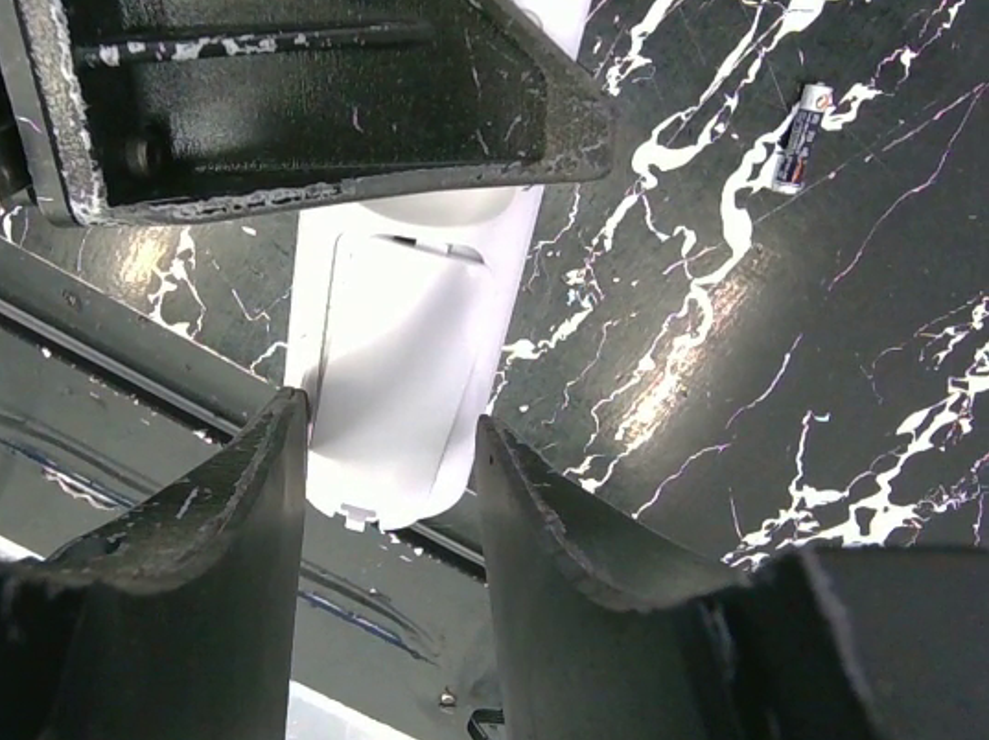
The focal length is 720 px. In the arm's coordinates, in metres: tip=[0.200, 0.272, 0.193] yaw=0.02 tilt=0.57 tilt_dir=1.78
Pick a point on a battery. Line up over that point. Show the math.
Battery: pixel (813, 107)
Where the gripper would land: (400, 434)
Offset right in the picture ≈ 0.139 m
Offset up in the picture ≈ 0.064 m
Picture right, in the arm's axes = (cos(yaw), sin(yaw)) = (cos(0.02), sin(0.02)) = (1.000, 0.020)
Picture up, in the arm's axes = (-sin(yaw), cos(yaw)) = (-0.020, 1.000)
Move = offset right × picture right + offset up × picture up = 0.139 × (1.000, 0.020) + 0.064 × (-0.020, 1.000) = (0.138, 0.067) m
New position = tip + move = (0.200, 0.272) + (0.138, 0.067) = (0.338, 0.339) m
Length of the move = √(0.138² + 0.067²) = 0.153 m
Lined up already (within 0.02 m)? 0.153 ≥ 0.02, so no
